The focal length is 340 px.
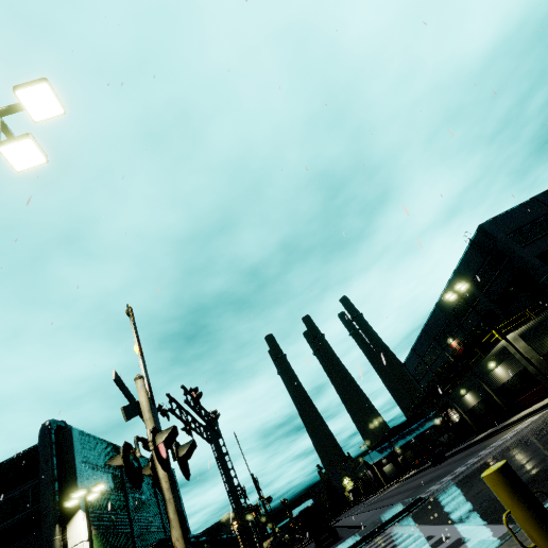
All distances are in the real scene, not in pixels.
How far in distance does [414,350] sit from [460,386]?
23353mm

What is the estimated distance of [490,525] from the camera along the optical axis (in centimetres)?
815

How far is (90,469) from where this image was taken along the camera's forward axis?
2772 centimetres

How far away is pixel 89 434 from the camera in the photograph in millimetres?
29082

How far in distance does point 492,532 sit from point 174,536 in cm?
657

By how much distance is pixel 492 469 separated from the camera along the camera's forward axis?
2523 mm

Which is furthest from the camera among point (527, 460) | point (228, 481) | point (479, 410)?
point (479, 410)

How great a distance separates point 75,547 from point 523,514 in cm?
2926

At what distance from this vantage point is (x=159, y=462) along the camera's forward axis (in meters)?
5.52

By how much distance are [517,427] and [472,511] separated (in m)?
18.6

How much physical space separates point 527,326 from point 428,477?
1680cm

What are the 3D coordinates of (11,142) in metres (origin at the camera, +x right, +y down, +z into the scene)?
(-5.49, -2.77, 6.86)

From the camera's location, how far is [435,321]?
51.7 metres

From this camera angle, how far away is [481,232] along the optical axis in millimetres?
36103

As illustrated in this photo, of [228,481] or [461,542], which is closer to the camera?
[461,542]

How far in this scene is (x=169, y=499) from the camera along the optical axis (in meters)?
5.91

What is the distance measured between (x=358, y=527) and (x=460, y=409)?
792 inches

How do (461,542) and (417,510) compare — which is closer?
(461,542)

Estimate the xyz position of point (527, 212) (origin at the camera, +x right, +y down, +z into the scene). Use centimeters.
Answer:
(2723, -675, 3649)

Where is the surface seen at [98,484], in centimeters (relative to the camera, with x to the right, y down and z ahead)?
(-1180, 1399, 2370)

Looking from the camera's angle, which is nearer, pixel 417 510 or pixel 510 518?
pixel 510 518

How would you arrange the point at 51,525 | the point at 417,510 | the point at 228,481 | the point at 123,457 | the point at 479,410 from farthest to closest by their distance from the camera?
the point at 479,410
the point at 51,525
the point at 228,481
the point at 417,510
the point at 123,457

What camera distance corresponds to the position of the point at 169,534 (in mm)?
36576
